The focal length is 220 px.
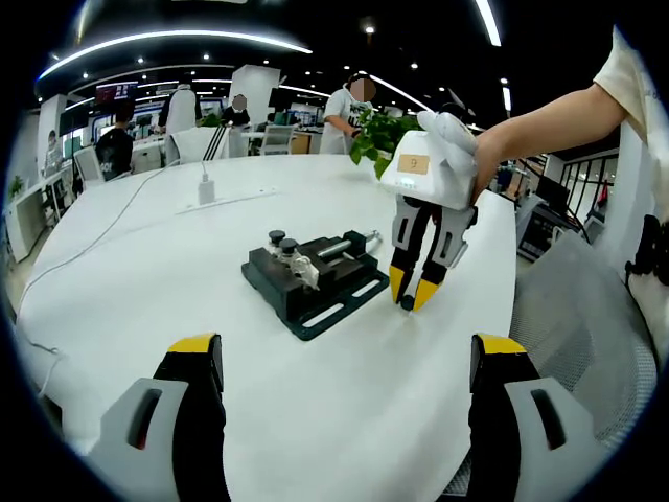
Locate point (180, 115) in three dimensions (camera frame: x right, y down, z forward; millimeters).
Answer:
(-1584, -1245, 1445)

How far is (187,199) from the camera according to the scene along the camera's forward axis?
43.9 centimetres

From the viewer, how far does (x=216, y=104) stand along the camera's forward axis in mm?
4079

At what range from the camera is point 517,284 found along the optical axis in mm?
327

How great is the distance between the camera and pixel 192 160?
2.773 feet

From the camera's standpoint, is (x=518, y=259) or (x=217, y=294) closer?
(x=217, y=294)

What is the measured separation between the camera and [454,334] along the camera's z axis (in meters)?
0.22

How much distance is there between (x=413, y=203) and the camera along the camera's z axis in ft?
0.72

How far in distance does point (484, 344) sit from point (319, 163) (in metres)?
1.05

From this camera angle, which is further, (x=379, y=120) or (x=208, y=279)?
(x=379, y=120)

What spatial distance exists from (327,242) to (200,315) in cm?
19.5

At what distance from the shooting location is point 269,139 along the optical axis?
9.250 feet

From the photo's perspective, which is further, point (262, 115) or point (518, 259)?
point (262, 115)

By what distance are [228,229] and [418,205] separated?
308 mm

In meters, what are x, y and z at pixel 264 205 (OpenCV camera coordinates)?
(-0.172, -0.084, 0.465)

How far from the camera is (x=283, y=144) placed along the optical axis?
9.950 ft

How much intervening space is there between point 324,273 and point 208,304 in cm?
13.4

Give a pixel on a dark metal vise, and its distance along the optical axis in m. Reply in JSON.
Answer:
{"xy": [312, 278], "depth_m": 0.216}
